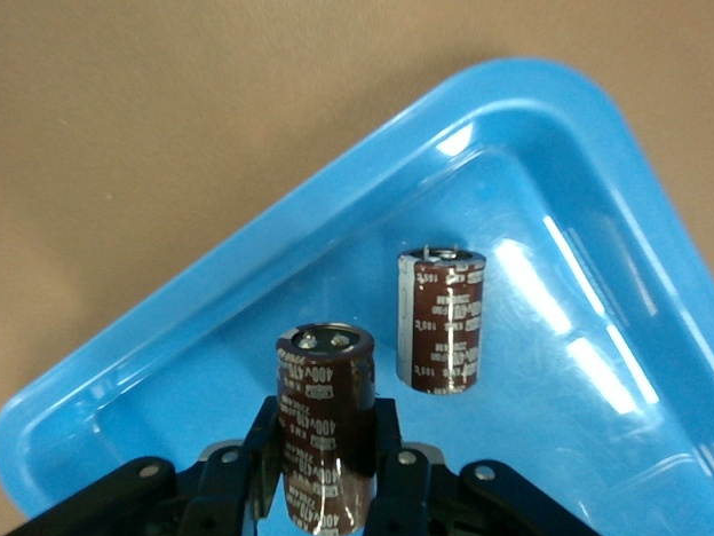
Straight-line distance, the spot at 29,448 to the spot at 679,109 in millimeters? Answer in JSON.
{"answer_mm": 269}

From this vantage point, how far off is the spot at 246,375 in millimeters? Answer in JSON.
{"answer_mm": 186}

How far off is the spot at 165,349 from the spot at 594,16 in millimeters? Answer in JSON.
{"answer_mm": 197}

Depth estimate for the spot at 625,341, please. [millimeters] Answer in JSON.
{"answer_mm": 170}

